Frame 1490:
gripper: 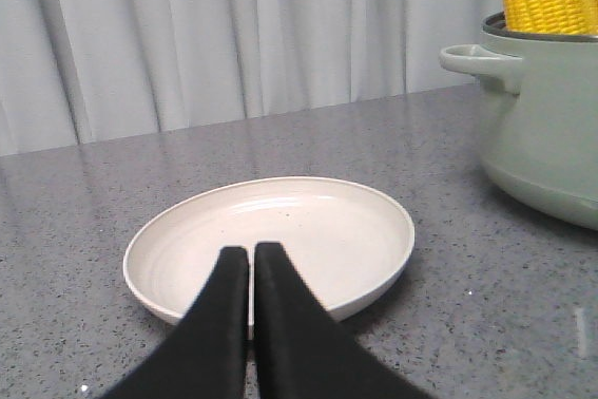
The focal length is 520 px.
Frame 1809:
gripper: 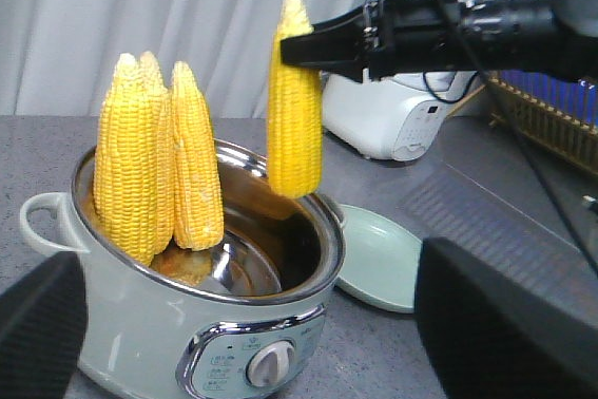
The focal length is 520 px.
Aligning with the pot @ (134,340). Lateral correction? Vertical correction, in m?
left 0.076, down 0.187
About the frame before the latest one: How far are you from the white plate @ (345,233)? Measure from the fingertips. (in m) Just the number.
0.281
